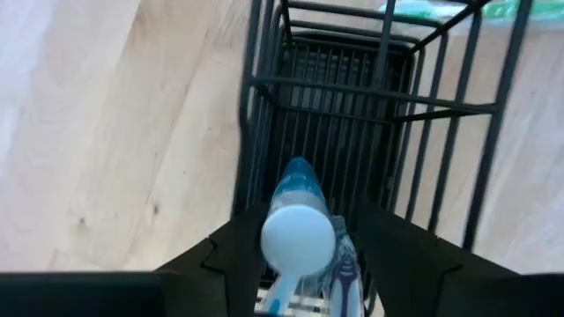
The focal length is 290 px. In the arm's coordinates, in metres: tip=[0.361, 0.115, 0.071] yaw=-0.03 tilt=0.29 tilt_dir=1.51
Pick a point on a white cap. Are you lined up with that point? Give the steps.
White cap: at (298, 242)
Spot straight below the gripper: (310, 210)
Gap right in the image ≈ -0.007 m
Gap up in the image ≈ -0.002 m
Image right, in the arm's axes = (cos(yaw), sin(yaw)) = (cos(-0.03), sin(-0.03)) = (1.000, -0.030)
Image up, in the arm's axes = (-sin(yaw), cos(yaw)) = (0.030, 1.000)
Move = gap right × image right + gap up × image up = -0.007 × (1.000, -0.030) + (-0.002) × (0.030, 1.000) = (-0.007, -0.002) m
New position = tip + move = (0.361, 0.115) + (-0.007, -0.002) = (0.354, 0.113) m
Distance to move = √((-0.007)² + (-0.002)²) = 0.007 m
Lined up (within 0.02 m)? 0.007 < 0.02, so yes
